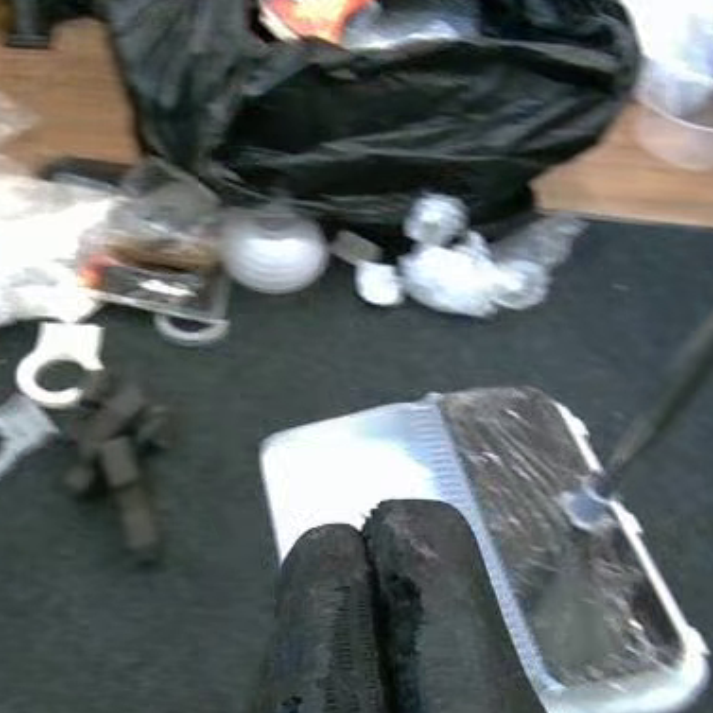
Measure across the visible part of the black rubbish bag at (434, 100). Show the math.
Actual span ≈ 44.0 cm
Opposite edges: (133, 100), (625, 100)
Apparent span = 625 − 133 = 492 px
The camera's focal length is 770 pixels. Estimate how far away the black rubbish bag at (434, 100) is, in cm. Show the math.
Distance from the camera = focal length × actual span ÷ apparent span = 770 × 44.0 ÷ 492 = 68.9 cm
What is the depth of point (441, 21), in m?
0.817
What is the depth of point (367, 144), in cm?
68.0
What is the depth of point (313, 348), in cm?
67.5
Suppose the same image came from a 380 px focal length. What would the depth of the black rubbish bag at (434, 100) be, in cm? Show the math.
Distance from the camera = focal length × actual span ÷ apparent span = 380 × 44.0 ÷ 492 = 34.0 cm
